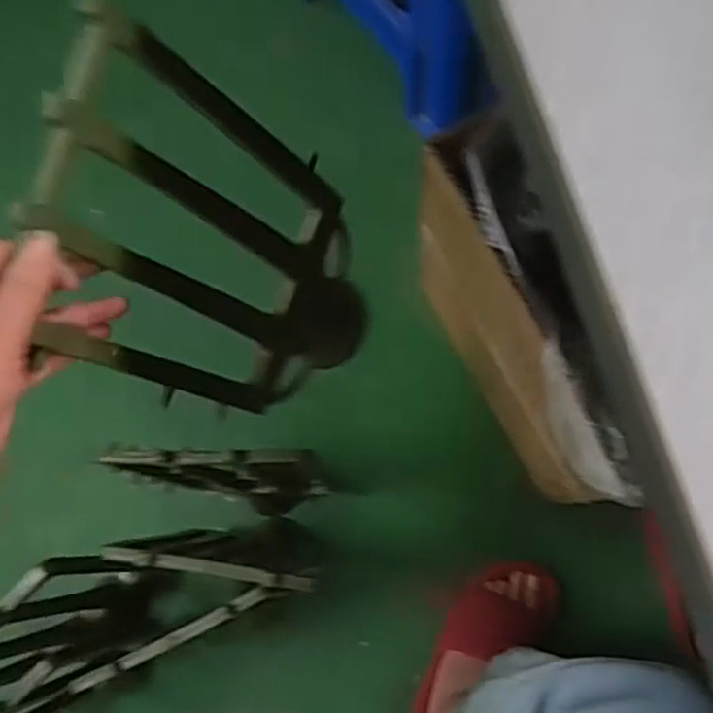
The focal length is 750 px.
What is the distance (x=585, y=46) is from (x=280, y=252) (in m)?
0.310

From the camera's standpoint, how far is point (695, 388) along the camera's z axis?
0.813ft

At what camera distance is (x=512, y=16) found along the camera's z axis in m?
0.280

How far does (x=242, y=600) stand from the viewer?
2.046 feet

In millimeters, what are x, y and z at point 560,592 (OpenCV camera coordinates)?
(243, 289, 871)

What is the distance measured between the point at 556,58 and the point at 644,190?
5.5 centimetres

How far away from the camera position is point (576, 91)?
27.3cm

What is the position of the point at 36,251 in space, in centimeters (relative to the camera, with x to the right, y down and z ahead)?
(-16.3, -4.9, 38.6)

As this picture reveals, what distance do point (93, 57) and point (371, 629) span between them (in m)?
0.744

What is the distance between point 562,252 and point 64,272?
0.269m

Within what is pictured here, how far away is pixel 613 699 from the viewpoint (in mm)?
460

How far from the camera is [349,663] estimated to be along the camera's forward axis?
93.0 cm

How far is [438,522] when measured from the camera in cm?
91.5

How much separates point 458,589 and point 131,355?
59.7 cm

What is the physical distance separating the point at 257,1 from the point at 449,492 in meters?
0.964

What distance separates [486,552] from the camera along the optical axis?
90.1 centimetres

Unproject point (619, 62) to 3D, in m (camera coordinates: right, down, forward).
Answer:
(0.089, -0.096, 0.276)

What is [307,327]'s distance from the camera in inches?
24.20
